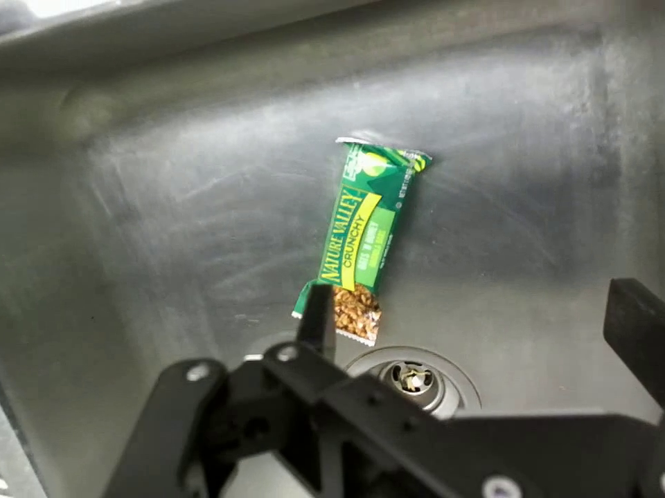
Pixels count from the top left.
(1) Could you tell me how far apart the packet @ (x=364, y=222) and the drain @ (x=412, y=380) really are?
(A) 13.5 cm (B) 26.5 cm (C) 18.9 cm (D) 37.2 cm
Solution: A
(2) Could you tell me how far apart point (x=494, y=207) and point (x=183, y=405) really are?
(A) 42.5 cm (B) 15.1 cm (C) 25.3 cm
Solution: C
(3) Could you tell me how far apart point (x=89, y=406) and point (x=603, y=293) really are?
(A) 68.3 cm (B) 139.9 cm (C) 33.3 cm
Solution: C
